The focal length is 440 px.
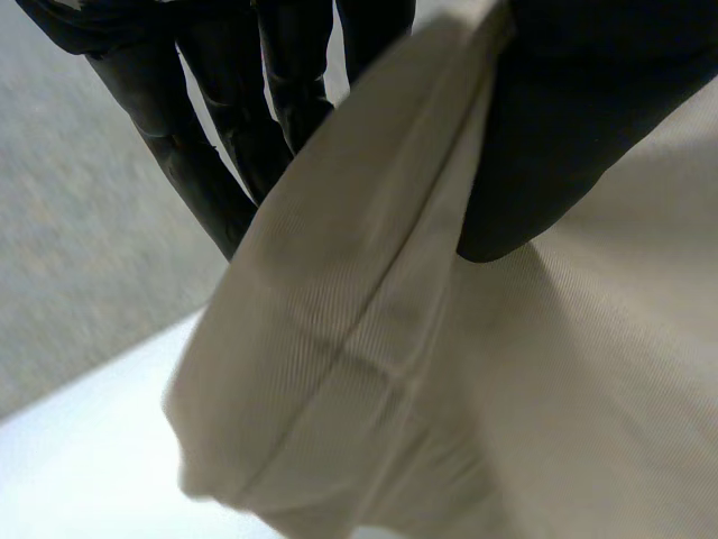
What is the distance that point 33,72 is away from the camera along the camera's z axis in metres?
0.454

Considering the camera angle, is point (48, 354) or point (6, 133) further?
point (48, 354)

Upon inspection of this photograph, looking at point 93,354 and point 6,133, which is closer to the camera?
point 6,133

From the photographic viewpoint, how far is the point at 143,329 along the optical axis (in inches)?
22.55

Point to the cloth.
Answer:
[371, 338]

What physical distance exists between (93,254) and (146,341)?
0.424ft

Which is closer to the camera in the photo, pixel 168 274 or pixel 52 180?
pixel 52 180

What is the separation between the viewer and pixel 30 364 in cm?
52.9

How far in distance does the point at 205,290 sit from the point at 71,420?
211 mm

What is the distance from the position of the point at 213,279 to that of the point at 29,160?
0.240 m

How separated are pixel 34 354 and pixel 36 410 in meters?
0.067

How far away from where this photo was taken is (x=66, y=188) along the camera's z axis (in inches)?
19.45

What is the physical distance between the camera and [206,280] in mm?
591

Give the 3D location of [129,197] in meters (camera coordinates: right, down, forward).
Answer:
(-0.276, -0.091, 0.524)

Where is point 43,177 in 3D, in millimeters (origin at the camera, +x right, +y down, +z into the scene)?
(-350, -105, 482)

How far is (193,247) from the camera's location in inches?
22.55

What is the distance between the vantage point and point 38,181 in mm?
481

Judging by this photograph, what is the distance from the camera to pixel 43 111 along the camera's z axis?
0.467 metres
